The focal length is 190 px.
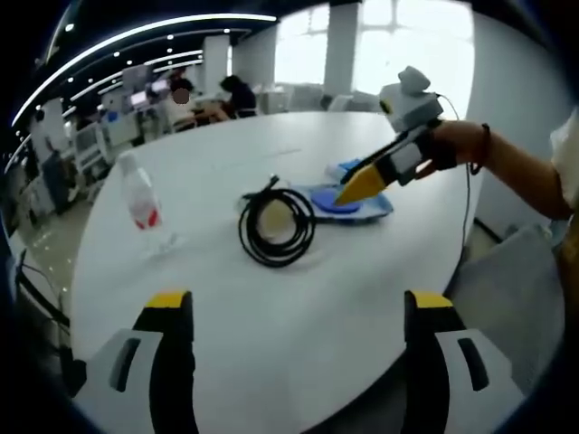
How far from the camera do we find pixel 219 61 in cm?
377.2

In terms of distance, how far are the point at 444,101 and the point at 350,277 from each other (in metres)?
2.413

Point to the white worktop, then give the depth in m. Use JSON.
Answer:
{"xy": [271, 299], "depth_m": 0.226}

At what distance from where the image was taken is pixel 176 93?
5.257 feet

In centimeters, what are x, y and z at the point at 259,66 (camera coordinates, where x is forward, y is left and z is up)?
(385.2, 98.4, 379.0)

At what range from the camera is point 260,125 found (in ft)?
2.888

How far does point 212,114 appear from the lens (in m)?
1.993

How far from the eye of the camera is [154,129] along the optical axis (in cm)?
236.4

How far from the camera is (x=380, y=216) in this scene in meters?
0.347

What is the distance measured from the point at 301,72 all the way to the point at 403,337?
4.102 meters

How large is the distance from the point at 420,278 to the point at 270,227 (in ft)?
0.858

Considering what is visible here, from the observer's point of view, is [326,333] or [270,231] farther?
[270,231]

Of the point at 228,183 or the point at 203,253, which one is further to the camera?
the point at 228,183

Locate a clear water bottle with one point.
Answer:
(141,201)

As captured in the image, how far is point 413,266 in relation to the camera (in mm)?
271

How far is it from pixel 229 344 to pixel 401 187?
52.2cm

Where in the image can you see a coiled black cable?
(276, 225)

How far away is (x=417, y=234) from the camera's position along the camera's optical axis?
1.084 ft

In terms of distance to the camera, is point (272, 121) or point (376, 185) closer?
point (376, 185)

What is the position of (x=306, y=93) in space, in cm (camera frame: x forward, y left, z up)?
(219.2, -12.0, 157.4)
